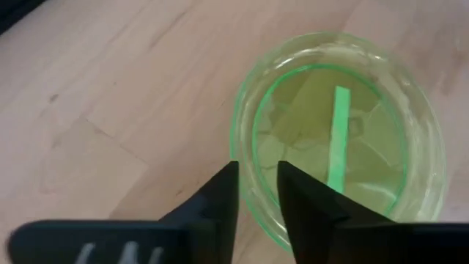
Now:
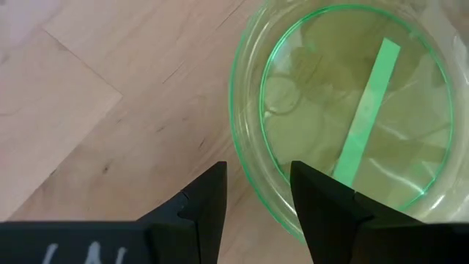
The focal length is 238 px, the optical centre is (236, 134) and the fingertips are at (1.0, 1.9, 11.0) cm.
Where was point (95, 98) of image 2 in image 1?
[127, 170]
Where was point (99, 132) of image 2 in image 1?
[131, 197]
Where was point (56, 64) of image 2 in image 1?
[95, 145]
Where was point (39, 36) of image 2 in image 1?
[81, 124]
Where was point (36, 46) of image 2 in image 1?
[79, 132]
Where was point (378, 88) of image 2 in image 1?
[341, 128]
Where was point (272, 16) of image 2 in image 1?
[254, 88]
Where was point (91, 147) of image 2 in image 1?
[125, 210]
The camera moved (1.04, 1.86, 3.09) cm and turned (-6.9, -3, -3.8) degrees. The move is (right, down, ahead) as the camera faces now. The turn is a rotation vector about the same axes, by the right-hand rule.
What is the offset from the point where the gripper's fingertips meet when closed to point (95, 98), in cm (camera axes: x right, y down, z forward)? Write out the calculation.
In image 1: (127, 170)
Lens distortion: small
Corrected for the turn = (127, 170) rotated by (6.9, 3, 3.8) degrees = (142, 134)
Parallax in x = 142 − 95 = 47 px
Pixels from centre = 142 − 236 = -94 px
Depth = (focal length × move right − pixels from centre × move ahead) / parallax = (238 × 1.04 − (-94) × 3.09) / 47 = (247.52 − (-290.46)) / 47 = 537.98 / 47 = 11.4 cm
Right of the camera = (x − centre x) × depth / focal length = (95 − 236) × 11.4 / 238 = -6.8 cm
Down from the camera = (y − centre y) × depth / focal length = (98 − 134) × 11.4 / 238 = -1.7 cm
From the fingertips = (right, down, depth) − fingertips = (-6.8, -1.7, 11.4) − (1.0, 1.9, 11.0) = (-7.8, -3.6, 0.4) cm
Between the fingers? no
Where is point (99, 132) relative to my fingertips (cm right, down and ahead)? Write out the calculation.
In image 1: (131, 197)
Lens distortion: small
Corrected for the turn = (131, 197) rotated by (6.9, 3, 3.8) degrees = (145, 160)
Parallax in x = 145 − 99 = 46 px
Pixels from centre = 145 − 236 = -91 px
Depth = (focal length × move right − pixels from centre × move ahead) / parallax = (238 × 1.04 − (-91) × 3.09) / 46 = (247.52 − (-281.19)) / 46 = 528.71 / 46 = 11.5 cm
Right of the camera = (x − centre x) × depth / focal length = (99 − 236) × 11.5 / 238 = -6.6 cm
Down from the camera = (y − centre y) × depth / focal length = (132 − 134) × 11.5 / 238 = -0.1 cm
From the fingertips = (right, down, depth) − fingertips = (-6.6, -0.1, 11.5) − (1.0, 1.9, 11.0) = (-7.6, -2.0, 0.5) cm
Between the fingers? no
